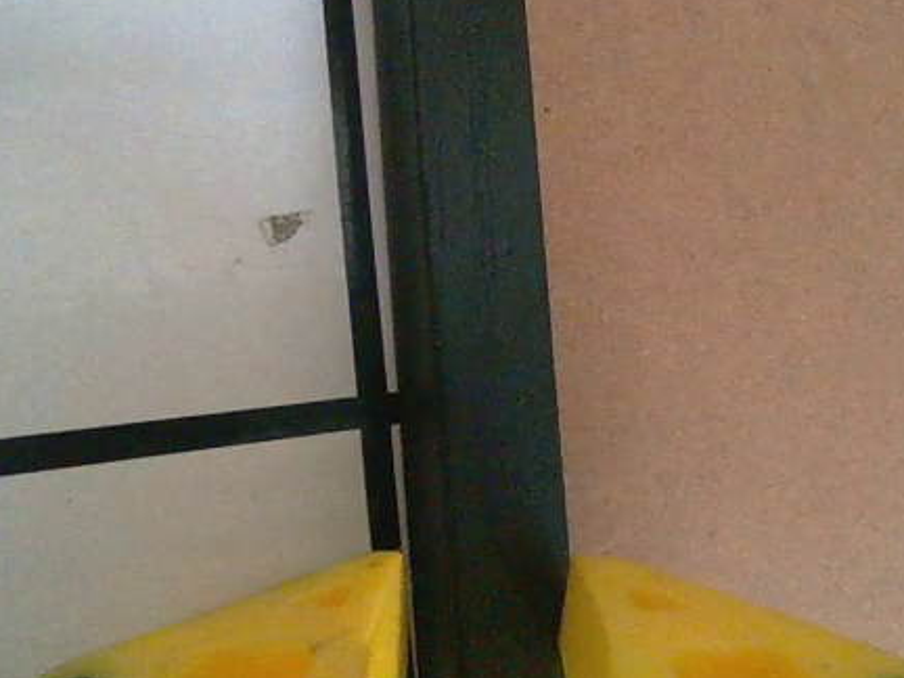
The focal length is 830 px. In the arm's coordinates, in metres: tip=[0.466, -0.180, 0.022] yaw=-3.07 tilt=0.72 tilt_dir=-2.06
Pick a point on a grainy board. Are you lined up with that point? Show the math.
Grainy board: pixel (844, 116)
Where the gripper would land if lowered vertically: (489, 593)
Error right in the picture ≈ 0.067 m
Error up in the picture ≈ 0.067 m
Picture right, in the arm's axes = (cos(yaw), sin(yaw)) = (cos(-3.07), sin(-3.07)) = (-0.997, -0.072)
Picture up, in the arm's axes = (-sin(yaw), cos(yaw)) = (0.072, -0.997)
Move = error right × picture right + error up × picture up = 0.067 × (-0.997, -0.072) + 0.067 × (0.072, -0.997) = (-0.062, -0.072) m
New position = tip + move = (0.466, -0.180) + (-0.062, -0.072) = (0.404, -0.252) m
Distance to move = √((-0.062)² + (-0.072)²) = 0.095 m
Lined up (within 0.02 m)? 0.095 ≥ 0.02, so no
